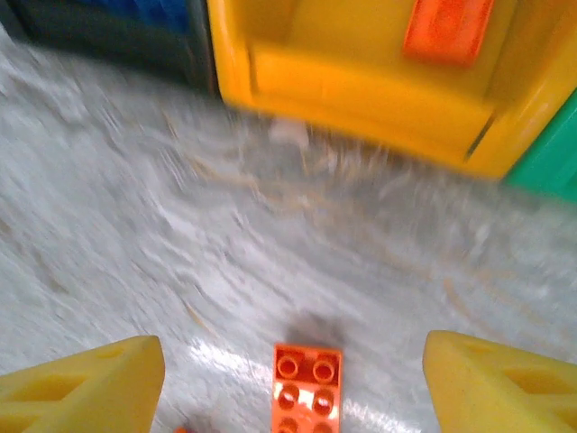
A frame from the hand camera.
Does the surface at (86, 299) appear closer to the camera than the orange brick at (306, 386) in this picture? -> No
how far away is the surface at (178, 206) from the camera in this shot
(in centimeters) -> Depth: 19.3 centimeters.
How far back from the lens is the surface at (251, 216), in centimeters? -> Its depth is about 18.5 centimeters.
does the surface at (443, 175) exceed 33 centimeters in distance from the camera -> No
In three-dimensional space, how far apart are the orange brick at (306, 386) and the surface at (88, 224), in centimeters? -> Straight line: 15.2 centimeters.
